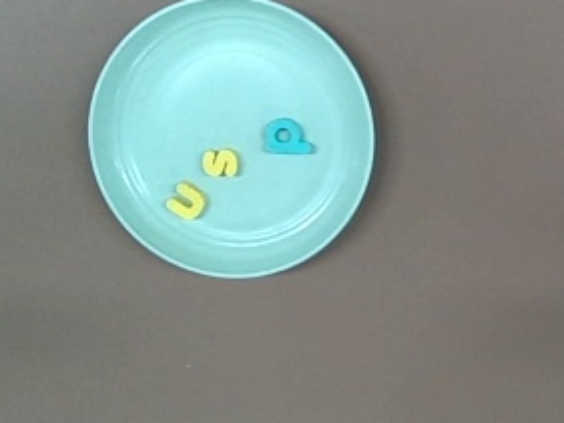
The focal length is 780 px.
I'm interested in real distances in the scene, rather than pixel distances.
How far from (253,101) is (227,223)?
0.09m

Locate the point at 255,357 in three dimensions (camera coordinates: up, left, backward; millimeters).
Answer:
(-111, 18, -609)

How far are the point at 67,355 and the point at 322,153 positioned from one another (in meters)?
0.26

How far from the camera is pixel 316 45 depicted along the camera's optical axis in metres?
0.53

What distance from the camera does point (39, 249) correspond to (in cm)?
61.3

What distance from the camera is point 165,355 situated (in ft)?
2.03

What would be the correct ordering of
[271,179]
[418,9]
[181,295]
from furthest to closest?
[181,295] > [271,179] > [418,9]

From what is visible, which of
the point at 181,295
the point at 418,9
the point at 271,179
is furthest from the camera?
the point at 181,295

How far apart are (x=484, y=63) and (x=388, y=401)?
268mm

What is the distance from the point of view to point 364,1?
53.6 centimetres

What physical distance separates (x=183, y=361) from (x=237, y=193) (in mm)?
142

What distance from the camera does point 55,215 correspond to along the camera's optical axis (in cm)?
60.5

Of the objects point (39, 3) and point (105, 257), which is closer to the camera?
point (39, 3)

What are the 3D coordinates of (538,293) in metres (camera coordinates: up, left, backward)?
(-0.062, -0.192, -0.566)

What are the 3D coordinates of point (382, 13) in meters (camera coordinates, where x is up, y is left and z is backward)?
(0.140, -0.071, -0.536)

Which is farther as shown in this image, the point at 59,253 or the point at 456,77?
the point at 59,253

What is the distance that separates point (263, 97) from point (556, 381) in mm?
308

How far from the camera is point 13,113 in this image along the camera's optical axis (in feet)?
1.94

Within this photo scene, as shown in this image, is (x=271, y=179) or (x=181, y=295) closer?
(x=271, y=179)

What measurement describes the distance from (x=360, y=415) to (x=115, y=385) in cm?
19.1

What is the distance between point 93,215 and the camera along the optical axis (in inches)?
23.64

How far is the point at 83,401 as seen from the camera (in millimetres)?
637

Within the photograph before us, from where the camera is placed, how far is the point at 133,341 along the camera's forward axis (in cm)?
62.0
